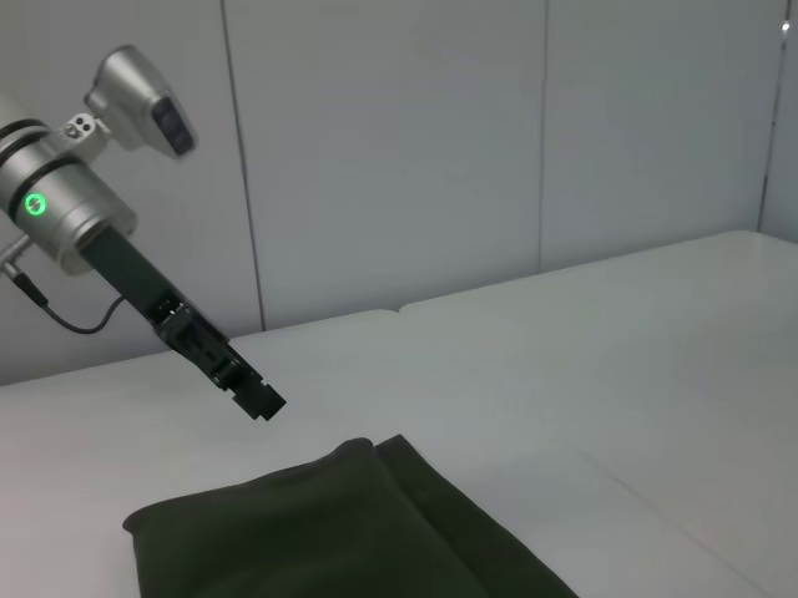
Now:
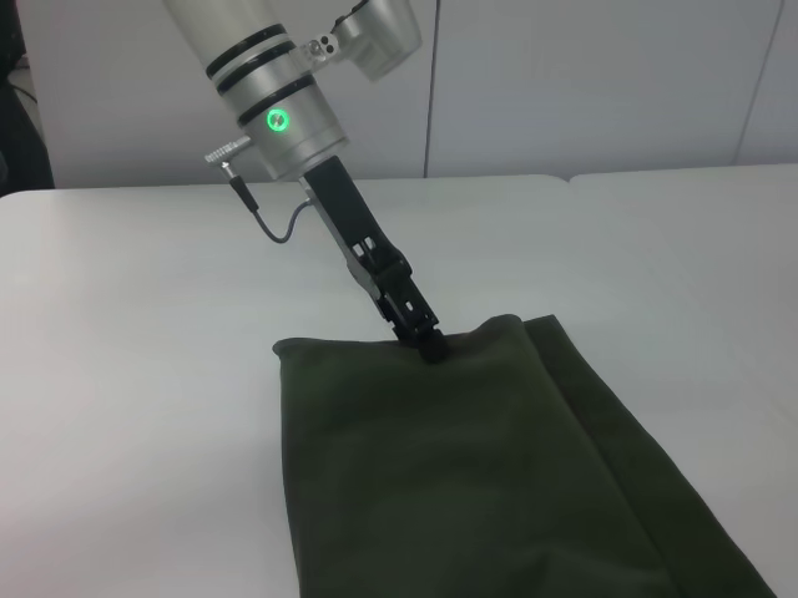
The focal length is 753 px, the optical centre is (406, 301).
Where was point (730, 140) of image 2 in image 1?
[531, 252]
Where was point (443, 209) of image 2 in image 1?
[284, 356]
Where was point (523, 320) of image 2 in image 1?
[374, 444]
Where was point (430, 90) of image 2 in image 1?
[254, 249]
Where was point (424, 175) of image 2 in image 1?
[263, 327]
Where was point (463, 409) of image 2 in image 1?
[324, 543]
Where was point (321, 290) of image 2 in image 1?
[168, 457]
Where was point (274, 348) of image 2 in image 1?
[125, 524]
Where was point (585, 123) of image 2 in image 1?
[403, 257]
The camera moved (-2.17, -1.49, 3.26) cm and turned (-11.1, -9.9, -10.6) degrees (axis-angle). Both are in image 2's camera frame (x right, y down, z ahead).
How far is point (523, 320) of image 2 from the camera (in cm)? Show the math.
Same point in image 1: (374, 444)
Lens distortion: small
Corrected for the turn = (374, 444) rotated by (11.1, 9.9, 10.6) degrees = (492, 301)
Shift in x = 492 − 523 = -31 px
Pixels from centre = 492 − 406 = 86 px
Depth = (focal length × move right − pixels from centre × move ahead) ÷ shift = (753 × (-2.17) − 86 × 3.26) ÷ (-31) = (-1634.01 − 280.36) ÷ (-31) = -1914.37 ÷ (-31) = 61.8 cm
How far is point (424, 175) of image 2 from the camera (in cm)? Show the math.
Same point in image 1: (263, 327)
Lens distortion: small
Corrected for the turn = (263, 327) rotated by (11.1, 9.9, 10.6) degrees = (405, 167)
Shift in x = 405 − 424 = -19 px
Pixels from centre = 405 − 406 = -1 px
Depth = (focal length × move right − pixels from centre × move ahead) ÷ shift = (753 × (-2.17) − (-1) × 3.26) ÷ (-19) = (-1634.01 − (-3.26)) ÷ (-19) = -1630.75 ÷ (-19) = 85.8 cm
